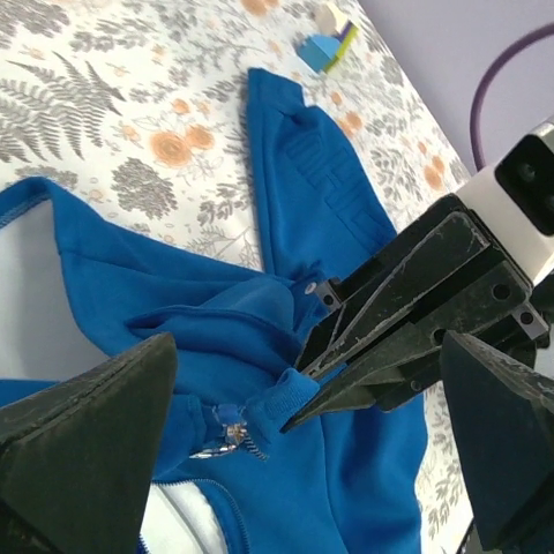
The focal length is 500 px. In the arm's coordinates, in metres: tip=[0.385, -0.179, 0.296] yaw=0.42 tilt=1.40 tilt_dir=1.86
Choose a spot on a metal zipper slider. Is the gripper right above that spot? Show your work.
Metal zipper slider: pixel (231, 433)
Going straight down, the gripper lands at: (85, 457)
Error right in the picture ~ 0.008 m
Error up in the picture ~ -0.016 m, ignoring height (the point only appears above the landing spot because of the viewpoint)
Picture right, in the arm's axes = (cos(yaw), sin(yaw)) = (cos(0.42), sin(0.42)) = (0.913, 0.408)
Picture up, in the arm's axes = (-sin(yaw), cos(yaw)) = (-0.408, 0.913)
Move = error right * picture right + error up * picture up = 0.008 * (0.913, 0.408) + (-0.016) * (-0.408, 0.913) = (0.014, -0.011) m
Goal = tip + move = (0.385, -0.179) + (0.014, -0.011) = (0.399, -0.190) m
Length of the move = sqrt(0.014**2 + (-0.011)**2) = 0.018 m
Lined up (within 0.02 m)? 0.018 < 0.02, so yes
